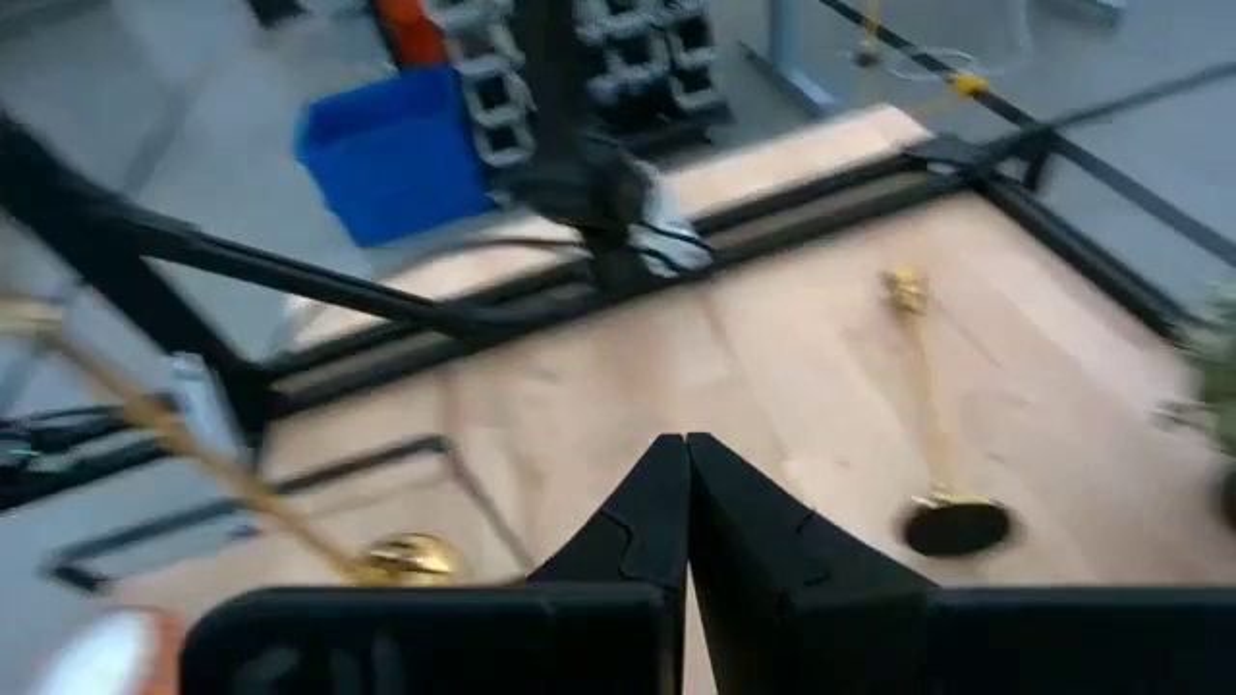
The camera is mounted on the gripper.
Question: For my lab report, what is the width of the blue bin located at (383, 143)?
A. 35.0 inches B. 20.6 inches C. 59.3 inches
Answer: B. 20.6 inches

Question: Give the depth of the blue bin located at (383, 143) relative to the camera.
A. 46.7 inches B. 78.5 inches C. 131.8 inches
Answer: B. 78.5 inches

